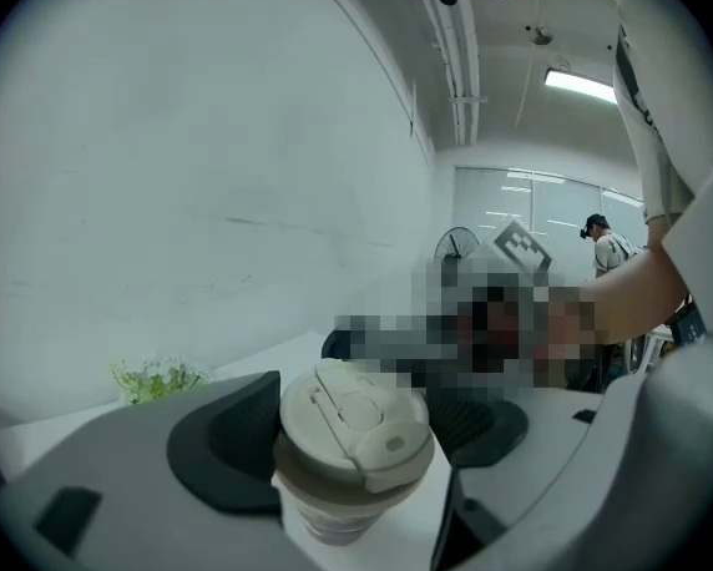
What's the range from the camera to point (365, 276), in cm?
95
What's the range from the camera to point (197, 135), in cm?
23
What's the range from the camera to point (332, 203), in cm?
63
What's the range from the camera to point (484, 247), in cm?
13
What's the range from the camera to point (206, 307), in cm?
32
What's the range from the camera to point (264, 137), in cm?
36
